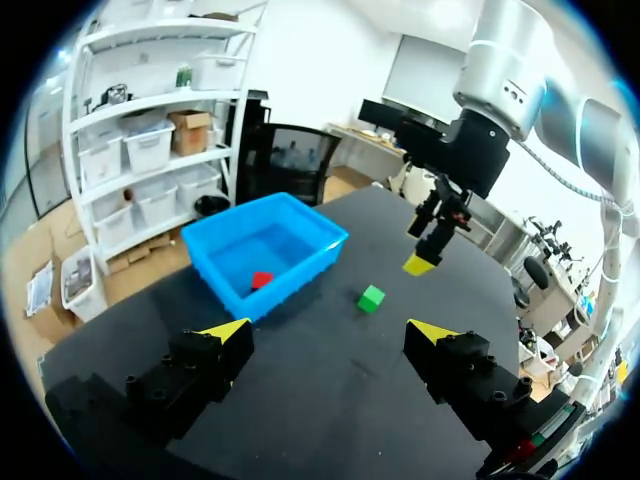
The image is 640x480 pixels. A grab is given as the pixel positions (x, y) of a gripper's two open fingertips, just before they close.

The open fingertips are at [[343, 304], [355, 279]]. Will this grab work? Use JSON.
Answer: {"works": false, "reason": "misses"}

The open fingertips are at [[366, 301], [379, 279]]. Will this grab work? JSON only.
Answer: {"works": false, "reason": "finger_hits_object"}

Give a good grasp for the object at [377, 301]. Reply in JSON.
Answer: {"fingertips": [[356, 294], [381, 310]]}

